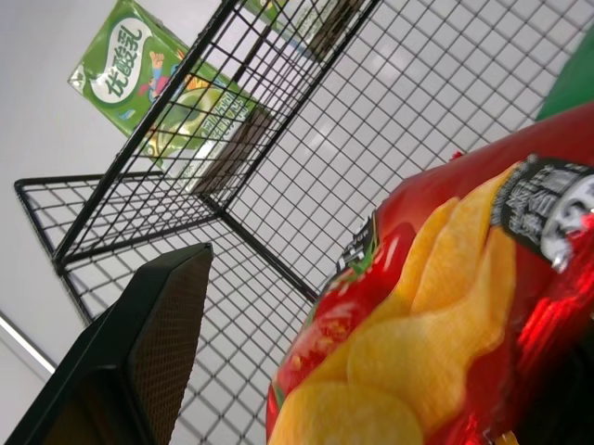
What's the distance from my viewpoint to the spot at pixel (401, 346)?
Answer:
69 millimetres
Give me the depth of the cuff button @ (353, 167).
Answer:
Not in this picture
